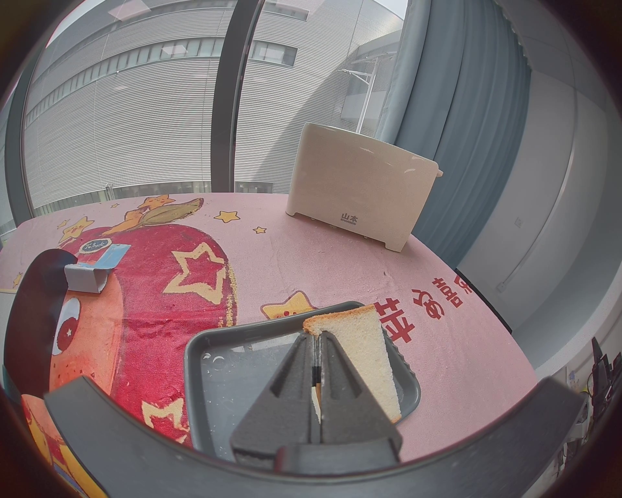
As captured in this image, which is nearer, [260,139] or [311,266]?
[311,266]

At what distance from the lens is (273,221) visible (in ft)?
0.889

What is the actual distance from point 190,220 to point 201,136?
0.490 m

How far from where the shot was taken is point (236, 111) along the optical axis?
0.440m

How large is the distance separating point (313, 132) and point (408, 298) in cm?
26.4

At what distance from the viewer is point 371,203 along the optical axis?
248 millimetres

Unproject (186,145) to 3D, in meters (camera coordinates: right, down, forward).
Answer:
(-0.456, -0.378, 0.469)

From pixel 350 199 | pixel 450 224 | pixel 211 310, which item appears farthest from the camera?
pixel 450 224

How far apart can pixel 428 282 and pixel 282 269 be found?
22.3 cm

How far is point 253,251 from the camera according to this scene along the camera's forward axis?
0.666 feet

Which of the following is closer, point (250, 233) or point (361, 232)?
point (250, 233)

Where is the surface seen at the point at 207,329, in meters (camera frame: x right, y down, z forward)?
(-0.083, 0.064, 0.114)

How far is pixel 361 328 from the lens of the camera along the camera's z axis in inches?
3.38

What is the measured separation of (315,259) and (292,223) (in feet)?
0.301

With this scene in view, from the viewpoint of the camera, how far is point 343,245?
10.23 inches

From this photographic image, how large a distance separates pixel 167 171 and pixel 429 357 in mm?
861

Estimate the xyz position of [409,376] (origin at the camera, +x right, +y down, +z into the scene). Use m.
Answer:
(0.079, 0.102, 0.103)

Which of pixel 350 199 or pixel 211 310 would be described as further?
pixel 350 199

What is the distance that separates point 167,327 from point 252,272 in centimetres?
9.8

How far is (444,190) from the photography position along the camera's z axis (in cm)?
78.9

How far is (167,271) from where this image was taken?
145 mm

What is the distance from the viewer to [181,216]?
22.9 centimetres

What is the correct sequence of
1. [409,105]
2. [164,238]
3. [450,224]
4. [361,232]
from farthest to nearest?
1. [450,224]
2. [409,105]
3. [361,232]
4. [164,238]
